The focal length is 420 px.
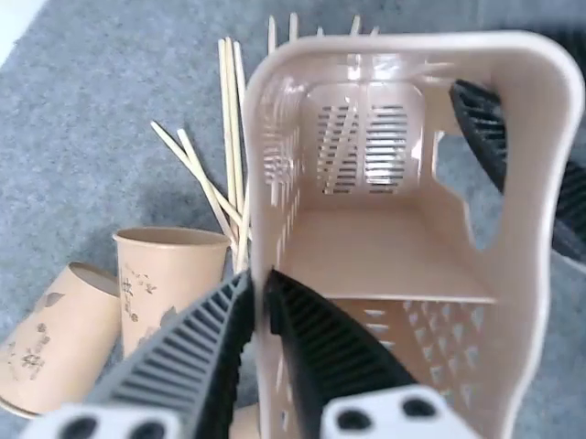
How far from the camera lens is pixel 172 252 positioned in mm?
223

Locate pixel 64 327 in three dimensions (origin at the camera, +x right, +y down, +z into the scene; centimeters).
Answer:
(-13.2, 6.8, 25.3)

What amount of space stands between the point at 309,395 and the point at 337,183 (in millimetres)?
167

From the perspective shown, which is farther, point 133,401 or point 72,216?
point 72,216

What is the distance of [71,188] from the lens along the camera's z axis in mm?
304

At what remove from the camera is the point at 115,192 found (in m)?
0.295

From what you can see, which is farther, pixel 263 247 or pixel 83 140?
pixel 83 140

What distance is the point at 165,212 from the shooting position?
0.929 ft

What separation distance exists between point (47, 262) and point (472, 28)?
324 mm

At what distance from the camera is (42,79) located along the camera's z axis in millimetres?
298

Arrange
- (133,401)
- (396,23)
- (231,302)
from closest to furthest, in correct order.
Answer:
(133,401)
(231,302)
(396,23)

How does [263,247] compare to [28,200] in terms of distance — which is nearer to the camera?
[263,247]

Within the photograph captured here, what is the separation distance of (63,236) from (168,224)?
8.7 centimetres

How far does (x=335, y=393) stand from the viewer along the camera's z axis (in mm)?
81

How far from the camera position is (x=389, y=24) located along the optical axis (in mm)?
240

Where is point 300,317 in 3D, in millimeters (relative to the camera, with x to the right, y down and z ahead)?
(4, 26, 107)

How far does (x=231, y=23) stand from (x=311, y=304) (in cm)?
20.4

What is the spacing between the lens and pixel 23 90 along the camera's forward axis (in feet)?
0.984

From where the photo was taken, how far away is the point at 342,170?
0.780 feet

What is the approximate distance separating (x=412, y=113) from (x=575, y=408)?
0.209m

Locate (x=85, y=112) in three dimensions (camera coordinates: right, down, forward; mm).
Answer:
(-140, -73, 297)

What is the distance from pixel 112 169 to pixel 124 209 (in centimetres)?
3.0

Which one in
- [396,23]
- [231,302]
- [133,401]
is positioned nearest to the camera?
[133,401]
